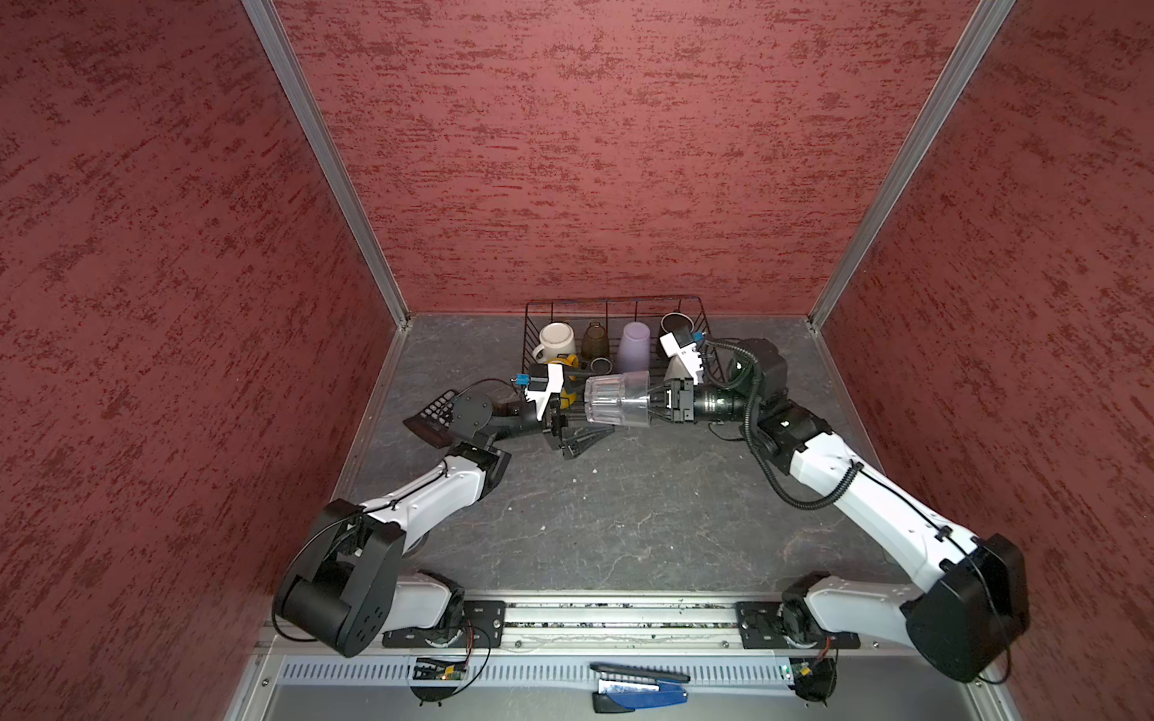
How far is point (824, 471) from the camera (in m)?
0.516
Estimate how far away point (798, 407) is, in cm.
59.3
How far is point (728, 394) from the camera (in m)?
0.638
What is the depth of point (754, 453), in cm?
56.9
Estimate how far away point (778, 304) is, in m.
1.258
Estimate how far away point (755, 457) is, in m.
0.567
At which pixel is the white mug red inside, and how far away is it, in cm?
(556, 339), 104.6 cm
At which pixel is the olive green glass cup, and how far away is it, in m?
(595, 340), 1.054 m
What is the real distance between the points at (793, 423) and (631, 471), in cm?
44.1
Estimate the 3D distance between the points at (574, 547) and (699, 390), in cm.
42.3
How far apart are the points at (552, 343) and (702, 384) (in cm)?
47.3
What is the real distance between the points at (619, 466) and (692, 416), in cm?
38.3
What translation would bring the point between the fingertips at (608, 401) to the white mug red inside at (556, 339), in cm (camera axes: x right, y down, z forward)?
-11.1, -11.1, 37.2
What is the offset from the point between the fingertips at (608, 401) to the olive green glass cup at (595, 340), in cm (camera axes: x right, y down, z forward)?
-1.7, -10.9, 38.0
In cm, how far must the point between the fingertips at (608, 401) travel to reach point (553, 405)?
8.5
